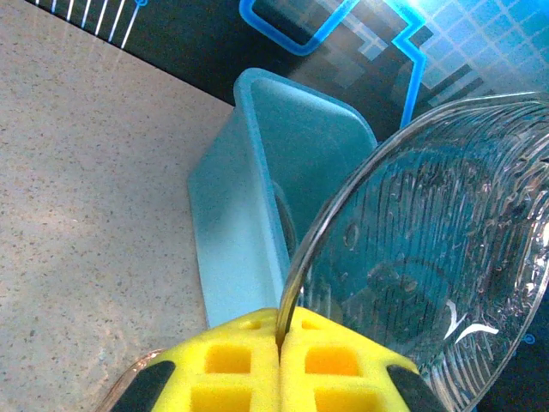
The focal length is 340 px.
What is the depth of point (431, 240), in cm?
13.5
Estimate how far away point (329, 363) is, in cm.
7.1
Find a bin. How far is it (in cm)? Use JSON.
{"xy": [240, 223], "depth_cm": 33.3}
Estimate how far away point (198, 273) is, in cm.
42.0
